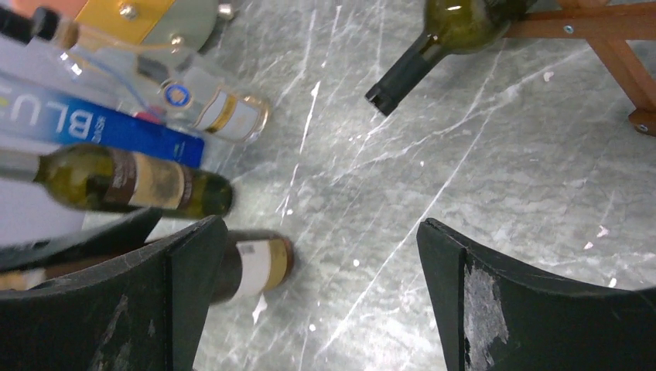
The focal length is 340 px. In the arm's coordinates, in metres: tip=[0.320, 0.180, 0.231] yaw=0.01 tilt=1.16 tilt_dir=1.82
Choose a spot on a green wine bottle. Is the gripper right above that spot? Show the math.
Green wine bottle: at (99, 178)
Where the gripper would land: (435, 246)
Offset right in the picture: about -0.287 m
Offset up in the picture: about 0.067 m
Picture right, in the arm's axes = (cos(yaw), sin(yaw)) = (cos(0.01), sin(0.01)) = (1.000, 0.010)
Picture up, in the arm's axes = (-sin(yaw), cos(yaw)) = (-0.010, 1.000)
Move = offset right * picture right + offset up * picture up = -0.287 * (1.000, 0.010) + 0.067 * (-0.010, 1.000) = (-0.288, 0.064) m
New position = tip + move = (0.320, 0.180) + (-0.288, 0.064) = (0.032, 0.244) m
Distance to move = sqrt((-0.288)^2 + 0.064^2) = 0.295 m
Lined up (within 0.02 m)? 0.295 >= 0.02, so no
